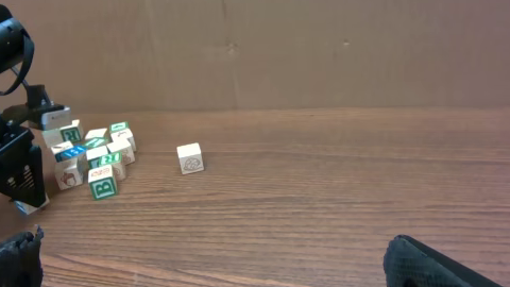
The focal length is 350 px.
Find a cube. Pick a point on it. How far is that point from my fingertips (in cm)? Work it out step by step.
Where the fingertips would meet: at (220, 251), depth: about 9.5 cm
Cube: at (189, 156), depth: about 46.1 cm
Forward = object depth - fingertip depth = 46.1 - 9.5 = 36.6 cm
Right of the fingertips: about -4.2 cm
Down from the fingertips: about 0.7 cm
Distance = sqrt(forward^2 + right^2 + down^2) = sqrt(36.6^2 + (-4.2)^2 + 0.7^2) = 36.8 cm
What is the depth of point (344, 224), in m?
0.349
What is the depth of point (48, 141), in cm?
60.1
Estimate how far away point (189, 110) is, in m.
0.685
